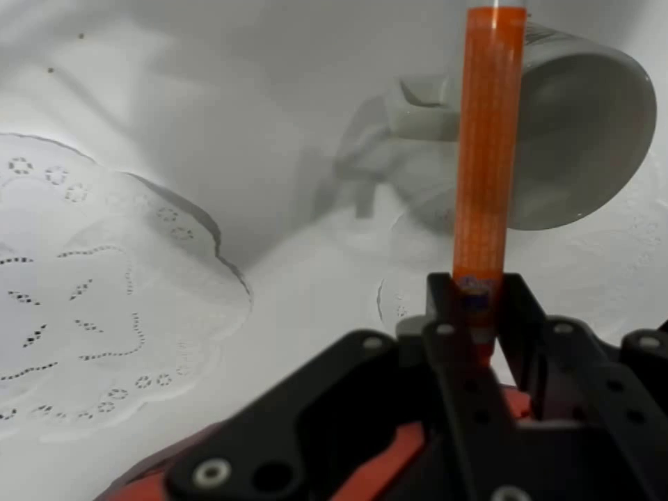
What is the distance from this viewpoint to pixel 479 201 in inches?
5.81

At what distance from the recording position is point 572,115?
23.9 cm

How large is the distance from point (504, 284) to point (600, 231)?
0.945 ft

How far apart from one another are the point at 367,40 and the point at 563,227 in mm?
215

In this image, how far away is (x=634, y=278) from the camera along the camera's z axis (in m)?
0.432

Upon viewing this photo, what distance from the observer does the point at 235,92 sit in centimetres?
30.4

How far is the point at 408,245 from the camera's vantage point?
0.386 meters

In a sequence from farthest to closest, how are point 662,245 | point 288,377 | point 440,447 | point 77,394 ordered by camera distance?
1. point 77,394
2. point 662,245
3. point 288,377
4. point 440,447

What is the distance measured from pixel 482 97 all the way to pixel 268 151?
0.209 metres

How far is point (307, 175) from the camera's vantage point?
0.342 m

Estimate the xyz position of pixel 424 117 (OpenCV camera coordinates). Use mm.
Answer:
(54, -79, 299)

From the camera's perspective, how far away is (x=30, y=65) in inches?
11.35

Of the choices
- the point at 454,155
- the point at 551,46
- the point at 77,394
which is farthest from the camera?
the point at 77,394

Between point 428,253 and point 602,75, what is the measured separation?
198mm

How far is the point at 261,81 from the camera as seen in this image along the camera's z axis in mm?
301

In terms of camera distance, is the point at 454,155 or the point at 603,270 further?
the point at 603,270

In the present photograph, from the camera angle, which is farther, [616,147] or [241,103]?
[241,103]

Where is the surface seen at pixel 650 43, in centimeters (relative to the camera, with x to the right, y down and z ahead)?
(19.7, -12.9, 30.2)

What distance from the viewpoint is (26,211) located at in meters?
0.340

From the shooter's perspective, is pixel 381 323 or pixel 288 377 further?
pixel 381 323

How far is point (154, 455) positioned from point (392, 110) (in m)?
0.414

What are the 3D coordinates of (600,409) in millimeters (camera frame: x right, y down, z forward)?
(47, 28, 87)

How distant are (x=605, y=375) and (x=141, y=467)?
1.770 ft
